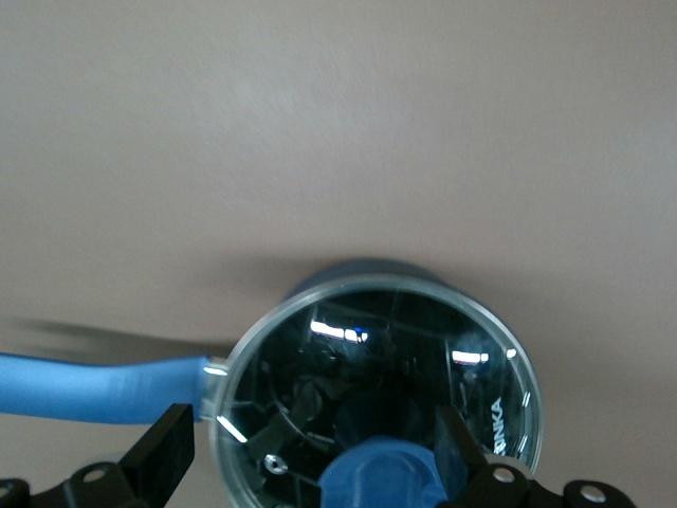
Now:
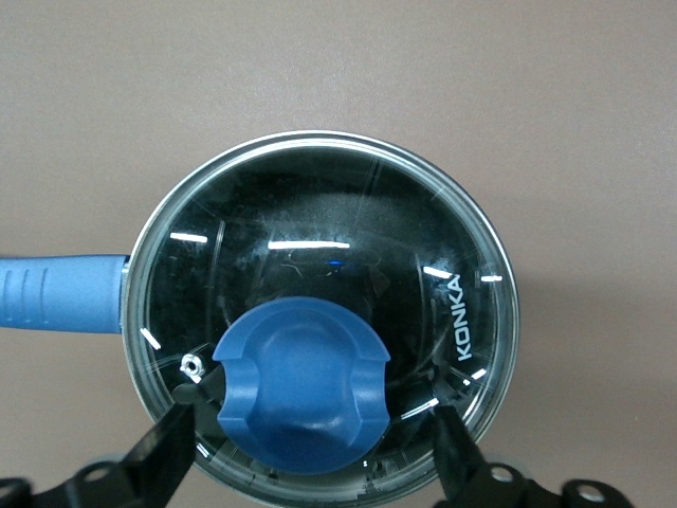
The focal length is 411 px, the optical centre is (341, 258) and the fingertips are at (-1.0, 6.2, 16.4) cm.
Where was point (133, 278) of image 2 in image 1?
[226, 390]
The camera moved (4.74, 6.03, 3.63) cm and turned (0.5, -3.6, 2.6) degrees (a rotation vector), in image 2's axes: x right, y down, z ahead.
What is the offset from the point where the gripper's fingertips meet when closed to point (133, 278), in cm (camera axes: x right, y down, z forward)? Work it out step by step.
Match in image 1: (226, 390)
Lens distortion: small
Without the rotation = (226, 390) rotated by (-0.5, 3.6, -2.6) degrees = (259, 396)
Shift in x = 259 - 133 = 126 px
Pixels from centre = 259 - 341 = -82 px
Depth = (focal length * move right - pixels from centre * move ahead) / shift = (411 * 4.74 - (-82) * 3.63) / 126 = (1948.14 - (-297.66)) / 126 = 2245.8 / 126 = 17.8 cm
Right of the camera = (x - centre x) * depth / focal length = (133 - 341) * 17.8 / 411 = -9.0 cm
Down from the camera = (y - centre y) * depth / focal length = (278 - 258) * 17.8 / 411 = 0.9 cm
From the fingertips = (right, down, depth) - fingertips = (-9.0, 0.9, 17.8) - (-1.0, 6.2, 16.4) = (-8.0, -5.3, 1.4) cm
Between the fingers? no
